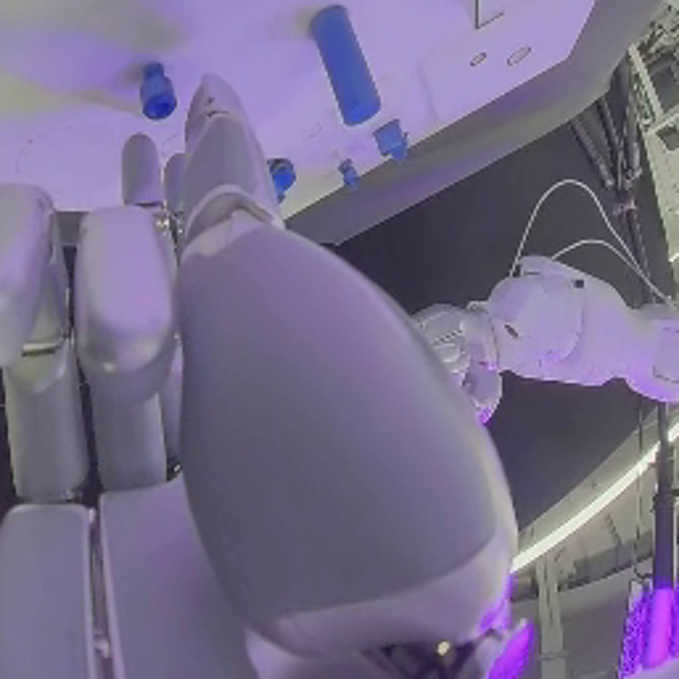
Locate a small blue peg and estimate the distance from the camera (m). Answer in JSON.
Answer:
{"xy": [159, 91], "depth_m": 0.102}

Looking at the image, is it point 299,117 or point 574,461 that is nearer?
point 299,117

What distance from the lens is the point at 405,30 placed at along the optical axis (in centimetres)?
15.9

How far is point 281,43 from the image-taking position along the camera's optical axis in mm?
135

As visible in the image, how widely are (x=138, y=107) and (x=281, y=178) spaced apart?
138 millimetres

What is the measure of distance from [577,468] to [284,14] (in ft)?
4.023

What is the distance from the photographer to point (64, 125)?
0.117 meters

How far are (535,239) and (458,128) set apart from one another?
1.485 feet

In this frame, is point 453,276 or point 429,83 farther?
point 453,276

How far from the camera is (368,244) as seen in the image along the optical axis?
816mm

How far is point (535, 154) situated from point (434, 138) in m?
0.465

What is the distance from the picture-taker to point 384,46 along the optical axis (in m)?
0.167

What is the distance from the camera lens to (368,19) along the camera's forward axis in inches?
5.55

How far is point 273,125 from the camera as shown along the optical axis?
20.4cm

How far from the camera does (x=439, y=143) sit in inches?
15.86

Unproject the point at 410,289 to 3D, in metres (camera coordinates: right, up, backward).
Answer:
(0.162, 0.087, -0.799)

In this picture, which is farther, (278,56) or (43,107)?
(278,56)

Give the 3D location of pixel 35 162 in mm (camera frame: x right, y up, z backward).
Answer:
(-155, 65, -128)
